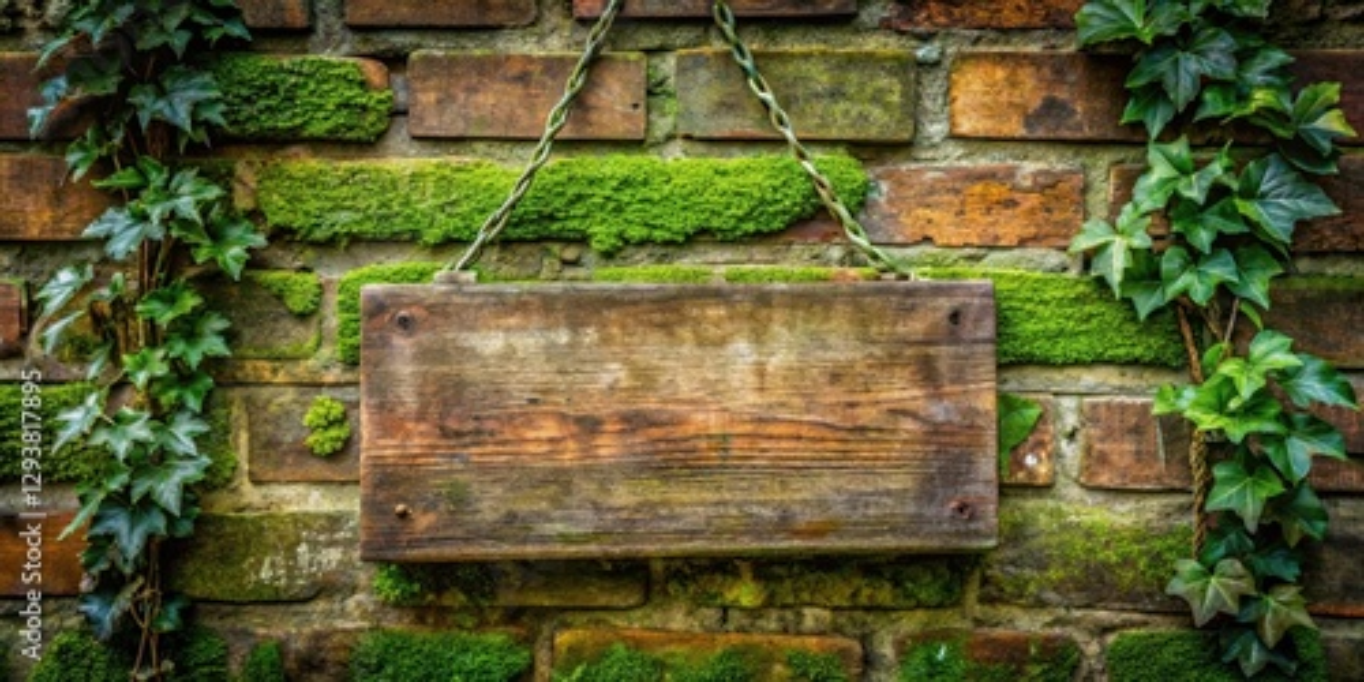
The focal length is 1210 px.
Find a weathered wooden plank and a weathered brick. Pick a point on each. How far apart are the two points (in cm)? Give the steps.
Weathered wooden plank: at (677, 418), depth ≈ 103.7 cm
Weathered brick: at (800, 94), depth ≈ 109.5 cm
Difference across the image ≈ 31.0 cm
Depth difference = 109.5 − 103.7 = 5.8 cm
Straight-line distance = √(difference across the image² + depth difference²) = √(31.0² + 5.8²) = 31.5 cm
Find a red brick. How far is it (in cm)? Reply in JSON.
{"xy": [525, 96], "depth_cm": 109.9}
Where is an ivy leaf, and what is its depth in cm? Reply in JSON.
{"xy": [1280, 197], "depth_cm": 105.7}
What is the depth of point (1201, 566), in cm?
106.7
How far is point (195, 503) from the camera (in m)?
1.104
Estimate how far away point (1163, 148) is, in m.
1.065
